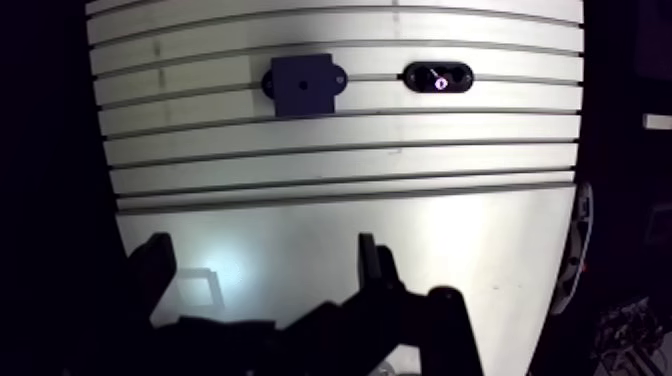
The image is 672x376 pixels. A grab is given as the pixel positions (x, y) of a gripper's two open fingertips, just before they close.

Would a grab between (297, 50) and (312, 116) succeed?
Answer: Yes

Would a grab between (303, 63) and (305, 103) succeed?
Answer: No

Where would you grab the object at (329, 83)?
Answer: [[269, 86], [338, 81]]

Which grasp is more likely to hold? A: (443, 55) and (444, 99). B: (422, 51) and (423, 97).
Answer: A

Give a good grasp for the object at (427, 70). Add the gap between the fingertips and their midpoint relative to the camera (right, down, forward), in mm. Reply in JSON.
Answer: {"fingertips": [[441, 97], [445, 59]], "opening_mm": 54, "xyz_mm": [155, -167, 501]}

